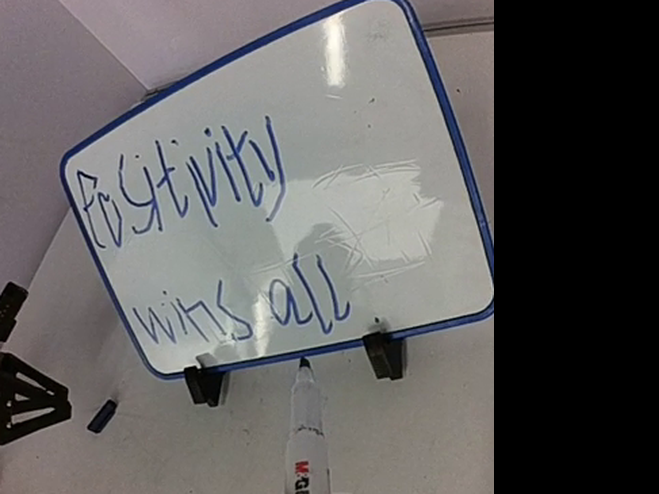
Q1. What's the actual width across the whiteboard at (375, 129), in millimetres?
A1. 208

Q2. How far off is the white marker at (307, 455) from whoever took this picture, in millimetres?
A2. 101

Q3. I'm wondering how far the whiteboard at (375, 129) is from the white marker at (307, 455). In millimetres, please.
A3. 201

